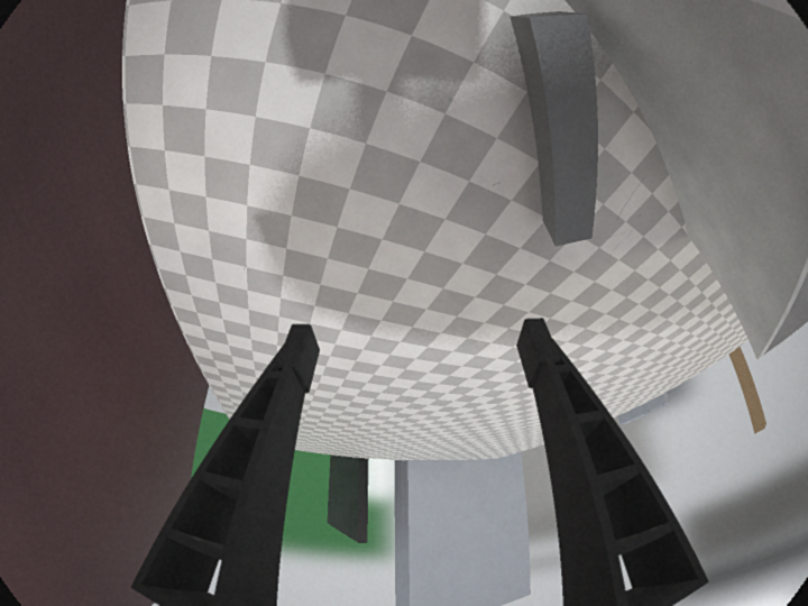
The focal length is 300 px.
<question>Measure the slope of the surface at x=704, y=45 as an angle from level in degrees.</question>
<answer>about 90°</answer>
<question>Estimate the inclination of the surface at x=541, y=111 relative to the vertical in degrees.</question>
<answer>about 0°</answer>
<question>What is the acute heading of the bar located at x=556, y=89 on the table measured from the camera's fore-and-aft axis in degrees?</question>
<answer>about 20°</answer>
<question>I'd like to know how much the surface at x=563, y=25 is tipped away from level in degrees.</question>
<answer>about 0°</answer>
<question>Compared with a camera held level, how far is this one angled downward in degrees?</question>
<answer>about 37°</answer>
